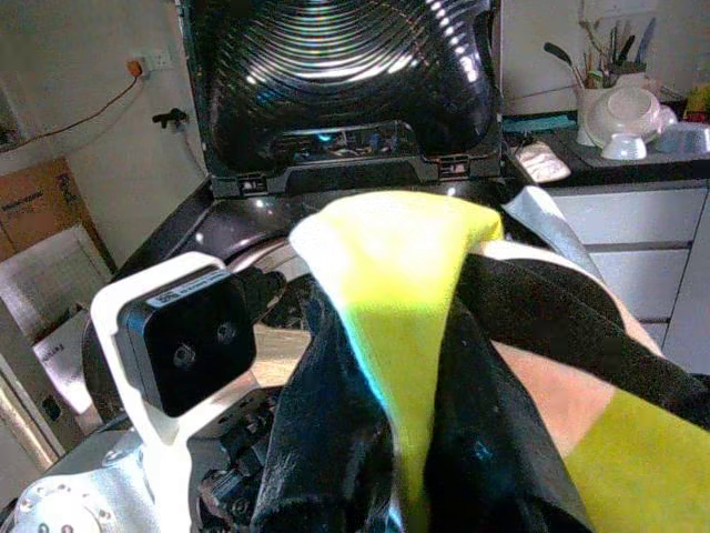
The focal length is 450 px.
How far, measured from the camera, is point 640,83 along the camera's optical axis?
1.262m

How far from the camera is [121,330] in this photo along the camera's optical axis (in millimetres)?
136

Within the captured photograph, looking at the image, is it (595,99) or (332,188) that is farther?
(595,99)

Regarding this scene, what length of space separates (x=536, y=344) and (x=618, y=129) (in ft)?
3.902

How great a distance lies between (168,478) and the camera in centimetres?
15.4

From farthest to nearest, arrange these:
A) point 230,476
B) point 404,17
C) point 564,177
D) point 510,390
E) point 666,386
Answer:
point 564,177
point 404,17
point 230,476
point 666,386
point 510,390

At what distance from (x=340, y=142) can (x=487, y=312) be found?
642 mm

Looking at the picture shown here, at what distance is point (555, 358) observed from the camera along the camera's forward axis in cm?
9.9

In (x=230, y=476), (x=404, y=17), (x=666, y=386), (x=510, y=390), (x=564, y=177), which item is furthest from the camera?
(x=564, y=177)

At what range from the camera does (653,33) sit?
1259 mm

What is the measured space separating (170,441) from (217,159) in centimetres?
67.1

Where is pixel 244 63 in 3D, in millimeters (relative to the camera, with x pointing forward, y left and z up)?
(676, 164, 297)

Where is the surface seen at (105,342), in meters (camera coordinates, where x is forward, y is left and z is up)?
(0.145, 0.080, -0.026)

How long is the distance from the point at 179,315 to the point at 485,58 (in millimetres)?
624

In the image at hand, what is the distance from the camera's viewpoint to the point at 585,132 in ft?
3.983

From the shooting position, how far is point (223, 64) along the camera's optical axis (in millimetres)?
684

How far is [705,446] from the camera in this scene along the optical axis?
0.082 metres

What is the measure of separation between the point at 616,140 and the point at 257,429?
1162mm

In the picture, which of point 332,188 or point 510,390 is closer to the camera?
point 510,390

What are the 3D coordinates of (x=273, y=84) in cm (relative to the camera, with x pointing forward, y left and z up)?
(68.1, 12.2, 26.7)

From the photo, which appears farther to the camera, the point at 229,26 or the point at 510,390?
the point at 229,26

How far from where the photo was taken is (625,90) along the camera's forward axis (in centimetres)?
111.7

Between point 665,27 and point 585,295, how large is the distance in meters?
1.534
